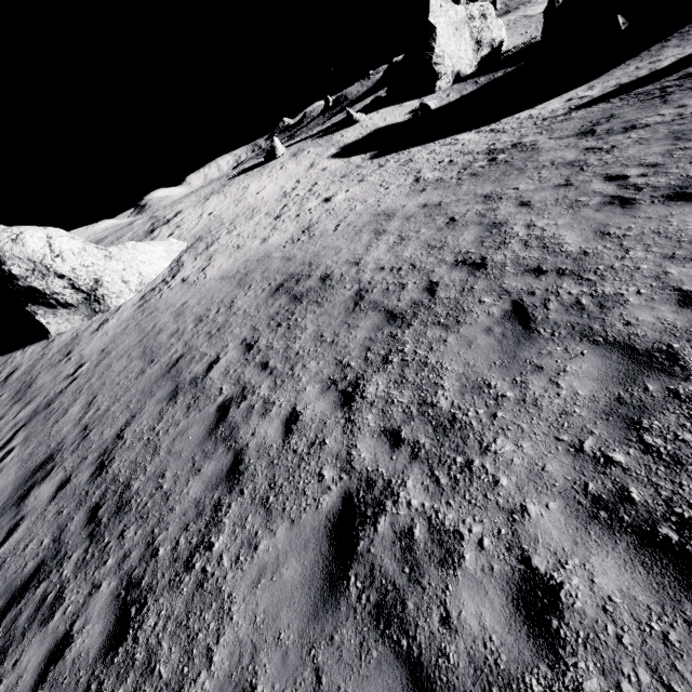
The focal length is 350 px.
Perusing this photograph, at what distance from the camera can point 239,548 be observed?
173 inches

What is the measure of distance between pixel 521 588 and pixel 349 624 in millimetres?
1575

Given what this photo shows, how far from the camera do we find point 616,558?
2732mm

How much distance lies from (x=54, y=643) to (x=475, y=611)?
548 cm

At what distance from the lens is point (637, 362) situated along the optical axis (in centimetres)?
398

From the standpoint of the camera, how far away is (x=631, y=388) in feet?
12.4

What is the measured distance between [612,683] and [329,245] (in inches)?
502

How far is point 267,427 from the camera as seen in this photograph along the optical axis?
19.9 feet

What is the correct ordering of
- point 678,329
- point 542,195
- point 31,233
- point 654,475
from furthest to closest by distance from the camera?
point 31,233
point 542,195
point 678,329
point 654,475

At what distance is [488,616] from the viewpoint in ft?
9.21

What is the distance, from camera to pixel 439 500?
12.3 ft

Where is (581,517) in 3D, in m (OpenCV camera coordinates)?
(2.07, 1.51, 3.05)

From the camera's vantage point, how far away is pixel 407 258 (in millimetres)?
9297

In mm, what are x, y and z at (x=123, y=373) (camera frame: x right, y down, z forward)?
(-7245, 899, 11281)

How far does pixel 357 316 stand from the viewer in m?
7.93

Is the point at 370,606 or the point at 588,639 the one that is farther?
the point at 370,606

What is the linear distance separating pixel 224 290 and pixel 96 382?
540 cm

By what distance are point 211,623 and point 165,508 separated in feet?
7.70

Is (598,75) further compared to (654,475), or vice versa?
(598,75)

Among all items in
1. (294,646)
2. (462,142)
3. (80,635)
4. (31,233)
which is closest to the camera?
(294,646)

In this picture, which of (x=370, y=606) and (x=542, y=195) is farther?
(x=542, y=195)

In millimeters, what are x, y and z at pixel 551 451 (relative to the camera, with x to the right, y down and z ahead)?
(2158, 1104, 3625)

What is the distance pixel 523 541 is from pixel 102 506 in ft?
23.2
